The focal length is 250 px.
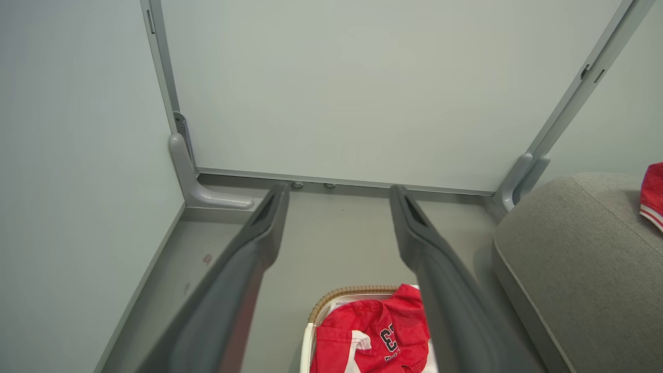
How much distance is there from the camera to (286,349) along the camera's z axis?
0.454 meters

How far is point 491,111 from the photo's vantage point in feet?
2.128

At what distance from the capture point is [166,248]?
57.3 cm

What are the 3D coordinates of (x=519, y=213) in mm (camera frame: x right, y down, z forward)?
(411, 79, 542)

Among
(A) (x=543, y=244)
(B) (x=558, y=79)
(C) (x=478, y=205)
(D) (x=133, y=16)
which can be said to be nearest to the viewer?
(D) (x=133, y=16)

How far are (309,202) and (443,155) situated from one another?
415 mm

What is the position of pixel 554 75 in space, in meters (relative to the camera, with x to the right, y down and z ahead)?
(0.552, -0.254, 0.602)

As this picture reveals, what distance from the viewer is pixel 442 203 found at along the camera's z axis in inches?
33.97

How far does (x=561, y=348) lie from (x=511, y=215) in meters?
0.263

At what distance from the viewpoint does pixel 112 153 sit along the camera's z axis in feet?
1.088

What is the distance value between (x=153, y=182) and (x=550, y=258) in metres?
0.736

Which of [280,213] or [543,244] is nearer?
[280,213]

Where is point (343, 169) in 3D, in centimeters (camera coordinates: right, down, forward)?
(3.4, -2.3, 72.7)

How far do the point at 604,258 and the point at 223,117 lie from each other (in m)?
0.775

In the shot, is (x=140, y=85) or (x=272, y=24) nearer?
(x=140, y=85)

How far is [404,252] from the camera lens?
0.083 meters

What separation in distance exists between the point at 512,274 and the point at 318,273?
42.3 centimetres

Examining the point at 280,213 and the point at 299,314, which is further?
the point at 299,314

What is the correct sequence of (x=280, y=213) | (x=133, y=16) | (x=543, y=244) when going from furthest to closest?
(x=543, y=244) > (x=133, y=16) > (x=280, y=213)

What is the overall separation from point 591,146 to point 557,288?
58.7 centimetres

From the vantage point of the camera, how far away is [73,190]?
273mm

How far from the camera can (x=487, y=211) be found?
865 millimetres

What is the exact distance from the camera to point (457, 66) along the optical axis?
571 mm
